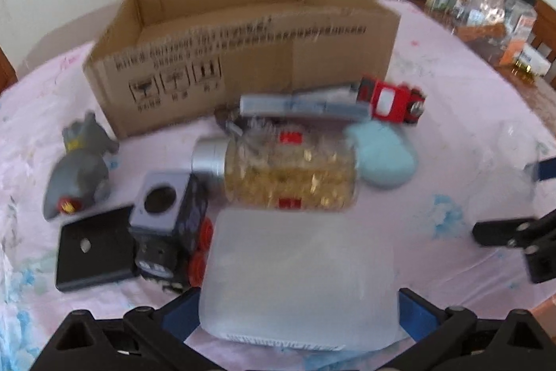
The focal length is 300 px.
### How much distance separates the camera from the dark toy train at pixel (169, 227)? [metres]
Around 0.121 metres.

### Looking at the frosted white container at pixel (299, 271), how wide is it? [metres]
Maybe 0.085 metres.

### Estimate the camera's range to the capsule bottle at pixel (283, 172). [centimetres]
It's 15.4 centimetres away.

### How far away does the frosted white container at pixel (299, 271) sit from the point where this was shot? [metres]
Looks like 0.124 metres.

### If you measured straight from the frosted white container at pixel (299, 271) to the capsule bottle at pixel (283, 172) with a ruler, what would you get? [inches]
It's about 2.2 inches.

